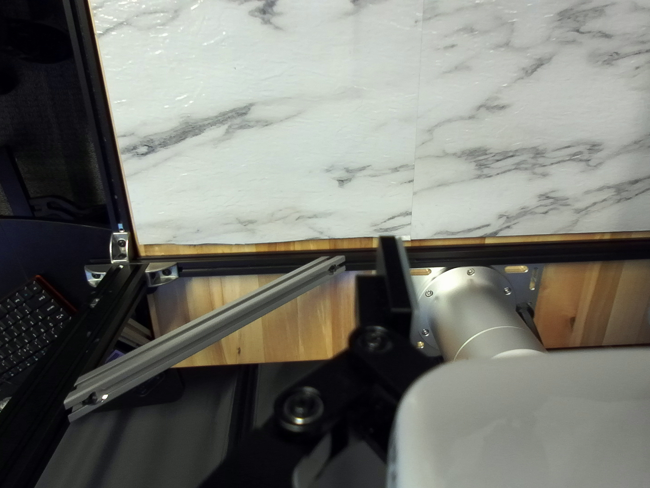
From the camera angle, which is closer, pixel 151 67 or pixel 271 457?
pixel 271 457

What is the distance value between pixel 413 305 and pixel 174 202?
1.475ft

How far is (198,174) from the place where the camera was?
1.657 ft

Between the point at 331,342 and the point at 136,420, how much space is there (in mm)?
575

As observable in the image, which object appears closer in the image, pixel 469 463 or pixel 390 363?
pixel 469 463

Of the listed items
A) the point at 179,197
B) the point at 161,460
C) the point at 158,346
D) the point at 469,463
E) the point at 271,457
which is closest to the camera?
the point at 469,463

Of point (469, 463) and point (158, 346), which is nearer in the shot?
point (469, 463)

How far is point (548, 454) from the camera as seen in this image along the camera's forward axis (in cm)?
6.1

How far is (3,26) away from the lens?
0.985m

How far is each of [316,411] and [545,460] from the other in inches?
1.71

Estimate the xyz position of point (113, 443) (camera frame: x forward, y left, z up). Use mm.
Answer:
(929, 406, -386)

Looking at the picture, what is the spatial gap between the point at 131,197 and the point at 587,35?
0.493 meters

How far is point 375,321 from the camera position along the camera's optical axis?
0.115 metres

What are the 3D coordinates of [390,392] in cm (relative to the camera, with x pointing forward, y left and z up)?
(9.1, -1.3, -2.8)

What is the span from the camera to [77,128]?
1348 mm

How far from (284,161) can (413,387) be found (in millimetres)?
445

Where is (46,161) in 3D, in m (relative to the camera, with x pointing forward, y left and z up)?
(1.386, 0.796, 0.235)

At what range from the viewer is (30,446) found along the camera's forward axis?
292 mm

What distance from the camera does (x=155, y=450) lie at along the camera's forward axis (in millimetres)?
926

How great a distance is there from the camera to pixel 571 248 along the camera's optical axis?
0.560 meters

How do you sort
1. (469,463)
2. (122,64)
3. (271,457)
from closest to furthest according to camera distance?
(469,463) < (271,457) < (122,64)

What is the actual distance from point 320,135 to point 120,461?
29.96 inches

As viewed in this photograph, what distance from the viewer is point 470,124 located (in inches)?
19.62
